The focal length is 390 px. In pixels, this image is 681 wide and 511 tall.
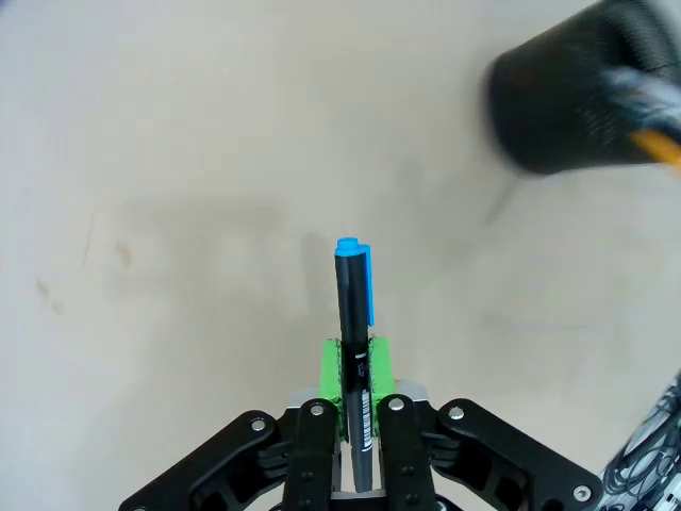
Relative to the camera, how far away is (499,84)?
0.615ft

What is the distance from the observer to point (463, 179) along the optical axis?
208 mm

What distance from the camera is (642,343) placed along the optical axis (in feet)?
0.856

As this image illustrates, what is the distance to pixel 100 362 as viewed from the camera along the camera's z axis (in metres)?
0.181

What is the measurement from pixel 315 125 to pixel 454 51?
0.096 metres

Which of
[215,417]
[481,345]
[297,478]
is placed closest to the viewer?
[297,478]

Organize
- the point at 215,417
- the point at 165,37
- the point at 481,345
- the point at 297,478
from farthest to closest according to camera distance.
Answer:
the point at 481,345 → the point at 215,417 → the point at 165,37 → the point at 297,478

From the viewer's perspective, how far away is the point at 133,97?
168 mm

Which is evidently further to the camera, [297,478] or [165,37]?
[165,37]

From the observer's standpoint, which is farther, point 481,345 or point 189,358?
point 481,345

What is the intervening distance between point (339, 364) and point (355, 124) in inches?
4.85

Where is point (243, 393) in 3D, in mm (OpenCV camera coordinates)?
(-53, 73, 199)

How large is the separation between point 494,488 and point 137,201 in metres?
0.193

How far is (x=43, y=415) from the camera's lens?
17.5cm

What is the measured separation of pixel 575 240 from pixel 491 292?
0.254 ft

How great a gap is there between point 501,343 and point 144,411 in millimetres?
220

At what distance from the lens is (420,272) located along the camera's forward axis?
21.0 centimetres

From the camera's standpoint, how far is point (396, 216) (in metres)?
0.203

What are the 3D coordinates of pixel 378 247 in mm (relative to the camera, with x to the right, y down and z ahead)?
(21, -7, 203)

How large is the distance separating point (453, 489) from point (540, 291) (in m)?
0.152

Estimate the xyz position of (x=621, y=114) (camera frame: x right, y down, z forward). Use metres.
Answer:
(0.119, -0.061, 0.123)

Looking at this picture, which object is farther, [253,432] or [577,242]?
[577,242]

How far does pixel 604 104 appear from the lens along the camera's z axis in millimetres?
127
